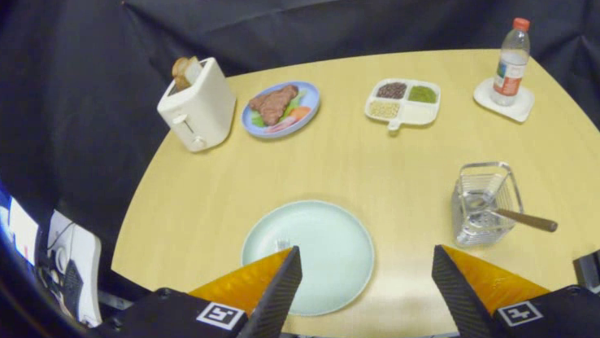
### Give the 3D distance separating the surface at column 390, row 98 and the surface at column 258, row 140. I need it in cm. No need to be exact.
Around 31 centimeters.

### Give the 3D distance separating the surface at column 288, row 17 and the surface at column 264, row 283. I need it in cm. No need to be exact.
Around 89 centimeters.

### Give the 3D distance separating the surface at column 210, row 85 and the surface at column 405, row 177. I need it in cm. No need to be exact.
Around 47 centimeters.

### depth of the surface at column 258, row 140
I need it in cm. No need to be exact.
It's 58 centimeters away.

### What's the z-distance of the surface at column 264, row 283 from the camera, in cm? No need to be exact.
Its depth is about 11 centimeters.

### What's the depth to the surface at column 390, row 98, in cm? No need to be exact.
53 centimeters from the camera.

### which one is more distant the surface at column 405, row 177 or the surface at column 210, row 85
The surface at column 210, row 85 lies farther out.

